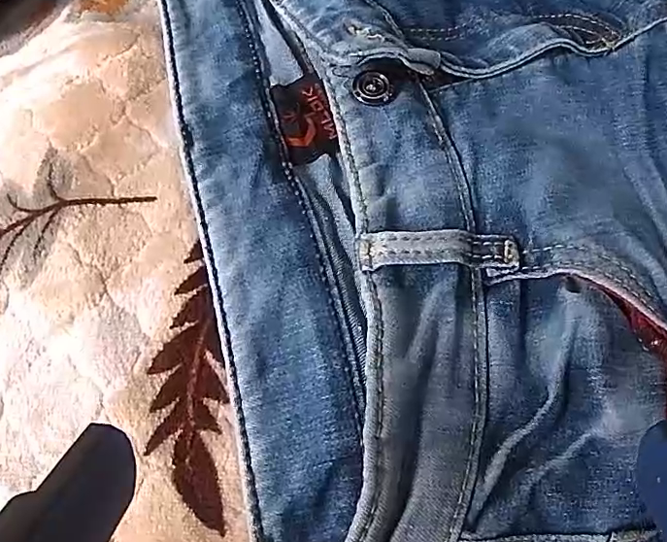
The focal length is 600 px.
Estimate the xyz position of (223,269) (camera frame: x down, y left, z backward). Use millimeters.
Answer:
(0, 38, -203)

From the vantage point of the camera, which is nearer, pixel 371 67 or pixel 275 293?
pixel 275 293

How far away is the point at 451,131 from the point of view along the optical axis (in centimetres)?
22.3

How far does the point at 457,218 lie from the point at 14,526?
16.3 cm

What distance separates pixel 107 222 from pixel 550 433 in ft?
0.576

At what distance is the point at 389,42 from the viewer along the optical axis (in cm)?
21.9

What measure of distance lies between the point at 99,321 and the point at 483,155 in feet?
0.499

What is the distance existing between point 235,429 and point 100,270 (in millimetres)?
80

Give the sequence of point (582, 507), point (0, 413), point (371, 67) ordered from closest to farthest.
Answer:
1. point (582, 507)
2. point (0, 413)
3. point (371, 67)

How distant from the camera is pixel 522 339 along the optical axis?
180 millimetres

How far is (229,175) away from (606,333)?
0.143 metres

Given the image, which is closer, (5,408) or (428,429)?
(428,429)

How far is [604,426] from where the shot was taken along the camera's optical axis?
160 mm

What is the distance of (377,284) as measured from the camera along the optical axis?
182mm

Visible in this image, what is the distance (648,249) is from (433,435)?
98 mm

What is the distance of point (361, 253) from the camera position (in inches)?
7.43

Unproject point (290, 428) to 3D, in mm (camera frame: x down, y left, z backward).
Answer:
(49, 14, -181)

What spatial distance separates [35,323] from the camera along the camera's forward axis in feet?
0.667

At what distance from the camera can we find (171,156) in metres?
0.236

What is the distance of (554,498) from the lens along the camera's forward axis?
0.530 ft

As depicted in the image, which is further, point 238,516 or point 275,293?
point 275,293

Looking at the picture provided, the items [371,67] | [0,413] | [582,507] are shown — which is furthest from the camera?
[371,67]

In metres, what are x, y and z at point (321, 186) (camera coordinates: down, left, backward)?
(-0.031, 0.005, -0.223)
